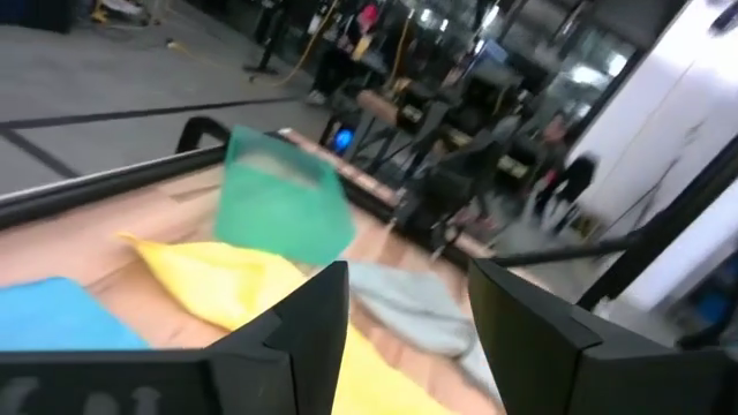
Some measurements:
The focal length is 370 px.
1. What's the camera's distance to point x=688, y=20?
365.3 cm
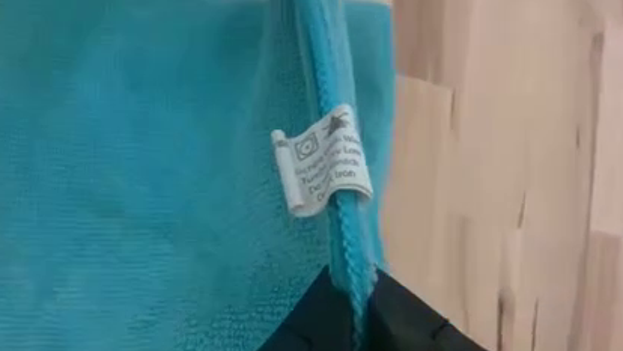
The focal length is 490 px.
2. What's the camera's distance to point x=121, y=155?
18.0 cm
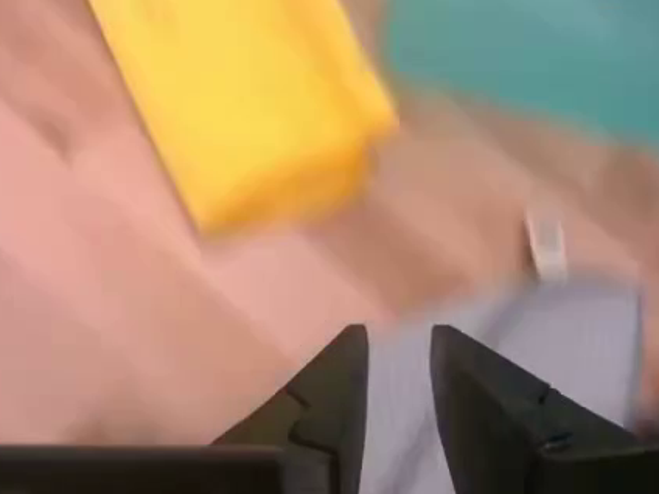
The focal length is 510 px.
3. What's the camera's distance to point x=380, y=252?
22.7 cm
